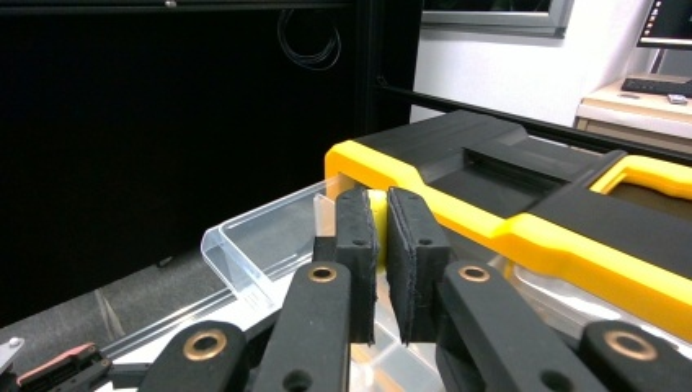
Seen from the camera, the spot at 74,255 lies at a depth of 1171 mm.
The spot at 609,100 is at a depth of 1078 mm.
The range from the camera to the spot at 155,144 is 1191 mm.
The spot at 74,17 has a depth from the camera of 905 mm.
The distance between the camera and the spot at 88,23 comes out to 929 mm.
